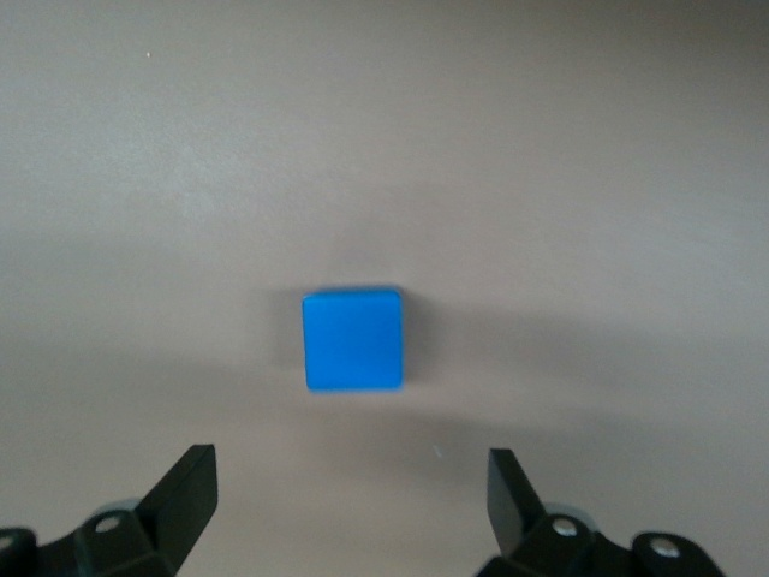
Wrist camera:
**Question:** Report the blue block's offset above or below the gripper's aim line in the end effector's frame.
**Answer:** Up 3.4 cm

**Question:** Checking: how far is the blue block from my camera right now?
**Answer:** 22.8 cm

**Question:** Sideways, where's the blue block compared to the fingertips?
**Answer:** Left 0.5 cm

